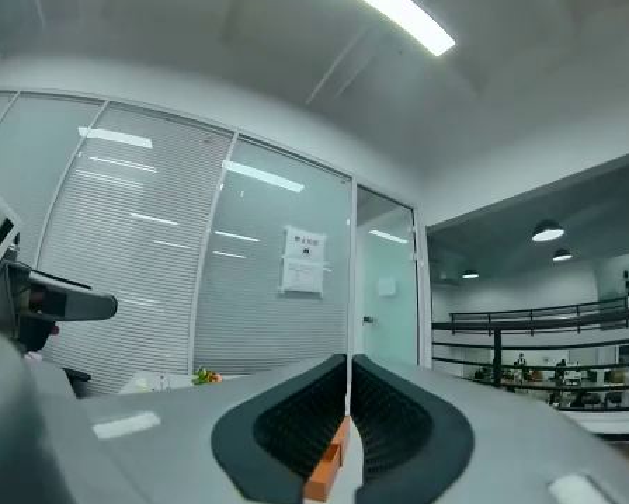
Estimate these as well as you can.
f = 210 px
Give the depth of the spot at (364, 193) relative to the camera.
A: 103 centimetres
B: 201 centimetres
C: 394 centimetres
B
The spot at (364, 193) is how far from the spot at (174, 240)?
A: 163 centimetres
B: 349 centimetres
A
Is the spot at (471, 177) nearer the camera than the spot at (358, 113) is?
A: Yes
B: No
A
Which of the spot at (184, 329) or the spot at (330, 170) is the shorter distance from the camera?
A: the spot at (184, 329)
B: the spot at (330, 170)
A
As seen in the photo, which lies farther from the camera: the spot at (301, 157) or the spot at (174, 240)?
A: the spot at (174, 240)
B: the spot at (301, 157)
B
